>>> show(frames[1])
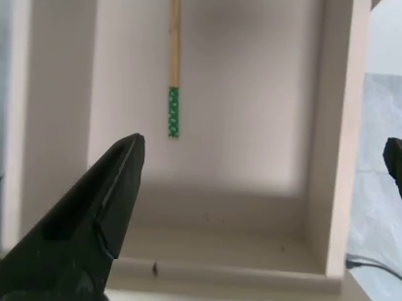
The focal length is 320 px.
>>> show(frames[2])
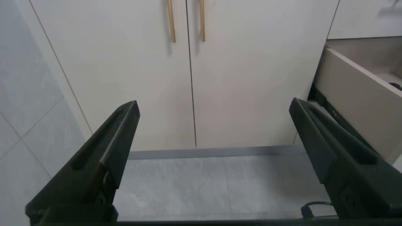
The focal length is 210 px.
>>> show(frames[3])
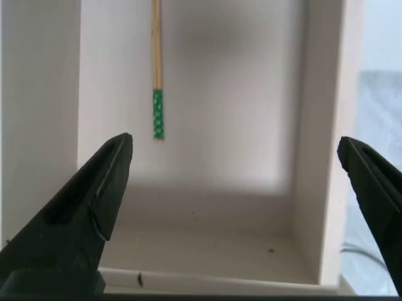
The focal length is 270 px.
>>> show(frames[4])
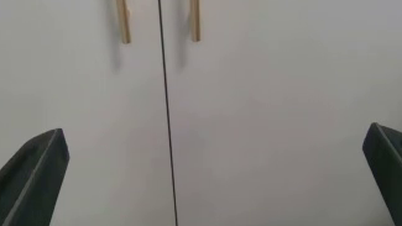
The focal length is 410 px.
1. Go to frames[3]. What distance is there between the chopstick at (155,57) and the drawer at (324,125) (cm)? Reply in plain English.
25 cm or so.
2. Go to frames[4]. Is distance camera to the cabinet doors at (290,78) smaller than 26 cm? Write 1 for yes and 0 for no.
0
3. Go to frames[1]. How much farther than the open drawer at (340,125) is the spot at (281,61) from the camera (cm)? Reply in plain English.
My estimate is 14 cm.
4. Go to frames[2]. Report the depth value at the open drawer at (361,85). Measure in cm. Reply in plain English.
The depth is 49 cm.
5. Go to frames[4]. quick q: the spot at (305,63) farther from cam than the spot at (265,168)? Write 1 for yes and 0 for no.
0
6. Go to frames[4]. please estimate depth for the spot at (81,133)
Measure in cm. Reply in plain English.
It's roughly 56 cm from the lens.
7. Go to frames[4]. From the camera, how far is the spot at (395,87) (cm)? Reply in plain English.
Its depth is about 54 cm.
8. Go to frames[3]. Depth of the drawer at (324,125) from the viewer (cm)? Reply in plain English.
27 cm from the camera.
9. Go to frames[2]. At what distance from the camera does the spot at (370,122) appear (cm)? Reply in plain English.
Approximately 48 cm.
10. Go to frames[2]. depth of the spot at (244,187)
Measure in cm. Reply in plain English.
It's about 84 cm away.
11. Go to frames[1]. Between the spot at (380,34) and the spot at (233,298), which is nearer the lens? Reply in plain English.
Looks like the spot at (233,298).
